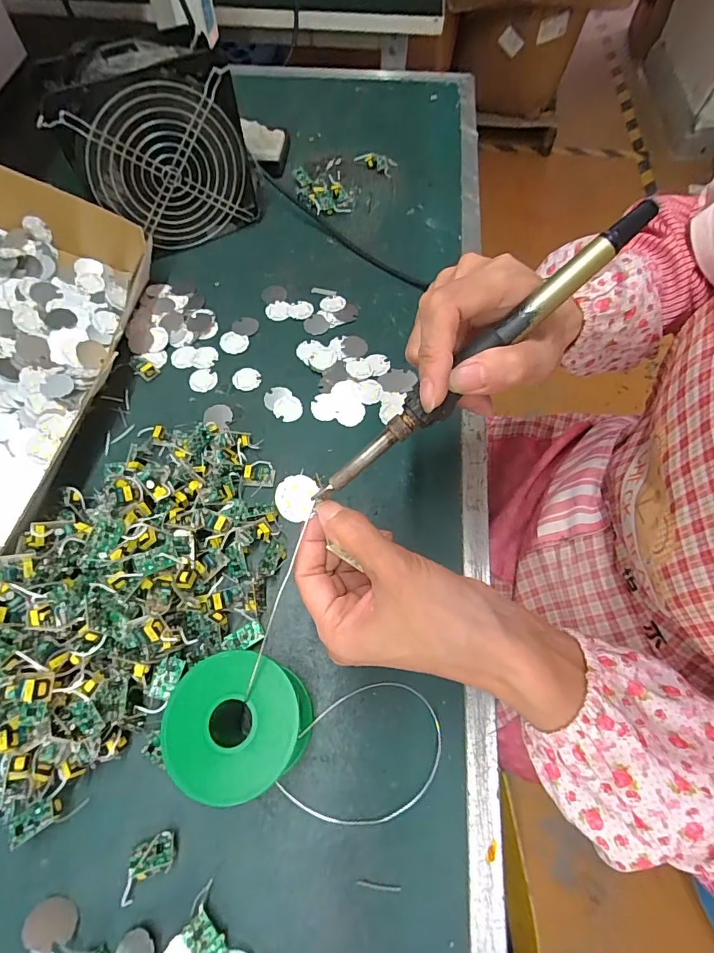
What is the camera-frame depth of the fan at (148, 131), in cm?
42.8
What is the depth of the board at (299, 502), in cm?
24.7
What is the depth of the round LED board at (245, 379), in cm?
41.3
